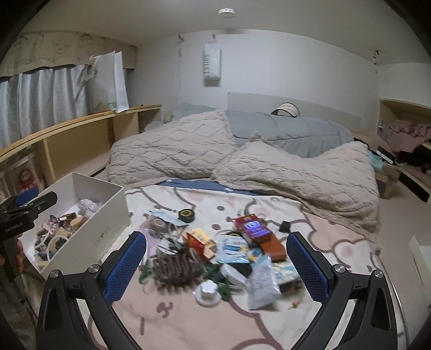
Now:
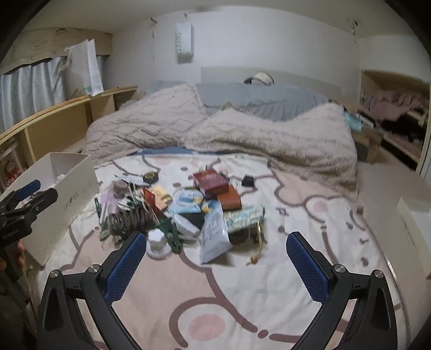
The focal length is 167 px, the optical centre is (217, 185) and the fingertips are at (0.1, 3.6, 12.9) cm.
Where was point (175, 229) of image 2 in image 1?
[227, 280]
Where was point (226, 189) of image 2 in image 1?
[268, 238]
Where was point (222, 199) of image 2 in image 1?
[266, 248]
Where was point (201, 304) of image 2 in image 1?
[252, 344]
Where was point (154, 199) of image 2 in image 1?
[203, 249]
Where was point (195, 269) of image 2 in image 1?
[244, 315]
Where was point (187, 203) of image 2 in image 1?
[234, 251]
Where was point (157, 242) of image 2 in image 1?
[211, 293]
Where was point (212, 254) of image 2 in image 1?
[261, 302]
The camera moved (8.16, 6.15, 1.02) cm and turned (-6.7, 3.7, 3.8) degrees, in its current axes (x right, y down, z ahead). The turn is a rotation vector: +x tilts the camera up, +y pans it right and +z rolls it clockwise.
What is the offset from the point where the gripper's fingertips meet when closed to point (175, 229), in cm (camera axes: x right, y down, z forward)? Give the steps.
In image 1: (227, 280)
Lens distortion: too large to triangulate
Estimated depth ~ 26.5 cm
Right of the camera ~ -7.0 cm
Down from the camera ~ 7.4 cm
From the fingertips = (right, down, depth) - fingertips = (-7.0, 7.4, 26.5) - (0.1, 3.6, 12.9) = (-7.1, 3.8, 13.6) cm
Between the fingers? no
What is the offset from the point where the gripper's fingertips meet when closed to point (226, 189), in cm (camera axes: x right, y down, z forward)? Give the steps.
In image 1: (268, 238)
Lens distortion: too large to triangulate
Estimated depth ~ 36.1 cm
Right of the camera = (x - centre x) * depth / focal length = (226 - 217) * 36.1 / 167 = 1.9 cm
Down from the camera = (y - centre y) * depth / focal length = (189 - 185) * 36.1 / 167 = 0.9 cm
From the fingertips = (right, down, depth) - fingertips = (1.9, 0.9, 36.1) - (0.1, 3.6, 12.9) = (1.8, -2.7, 23.2) cm
Between the fingers? no
